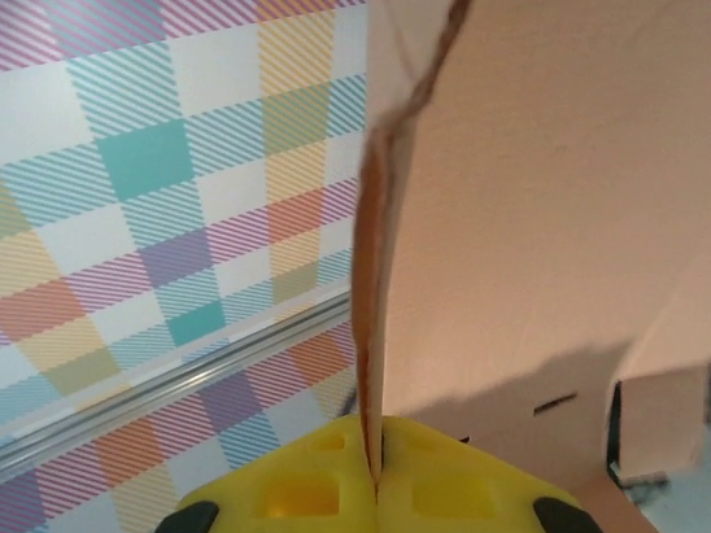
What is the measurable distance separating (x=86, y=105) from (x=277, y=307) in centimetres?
52.0

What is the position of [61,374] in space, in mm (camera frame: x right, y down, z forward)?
(-426, 156, 745)

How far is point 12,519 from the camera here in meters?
0.770

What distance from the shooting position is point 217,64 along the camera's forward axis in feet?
1.652

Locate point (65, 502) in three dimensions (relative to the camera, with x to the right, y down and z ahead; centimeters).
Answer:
(-44.2, 36.0, 78.8)

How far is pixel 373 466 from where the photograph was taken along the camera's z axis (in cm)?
7.1

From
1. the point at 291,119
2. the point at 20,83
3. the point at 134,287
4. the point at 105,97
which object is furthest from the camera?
the point at 134,287

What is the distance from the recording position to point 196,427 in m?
0.871

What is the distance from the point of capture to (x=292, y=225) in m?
0.766

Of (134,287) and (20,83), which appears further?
(134,287)

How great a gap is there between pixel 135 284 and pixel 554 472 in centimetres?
63.1

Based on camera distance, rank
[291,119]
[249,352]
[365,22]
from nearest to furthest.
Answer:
1. [365,22]
2. [291,119]
3. [249,352]

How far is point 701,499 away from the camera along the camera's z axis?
0.447m

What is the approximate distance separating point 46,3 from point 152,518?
0.711 meters

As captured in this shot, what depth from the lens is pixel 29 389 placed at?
2.401 feet

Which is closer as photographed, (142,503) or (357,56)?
(357,56)

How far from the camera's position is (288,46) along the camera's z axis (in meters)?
0.528

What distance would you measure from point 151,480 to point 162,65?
0.645 metres

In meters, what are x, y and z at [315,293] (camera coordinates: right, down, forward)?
(-0.074, 0.050, 0.959)

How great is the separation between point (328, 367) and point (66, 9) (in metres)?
0.705

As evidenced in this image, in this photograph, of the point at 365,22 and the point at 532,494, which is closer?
the point at 532,494

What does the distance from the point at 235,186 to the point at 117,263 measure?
0.176 meters

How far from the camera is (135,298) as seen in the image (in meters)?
0.708
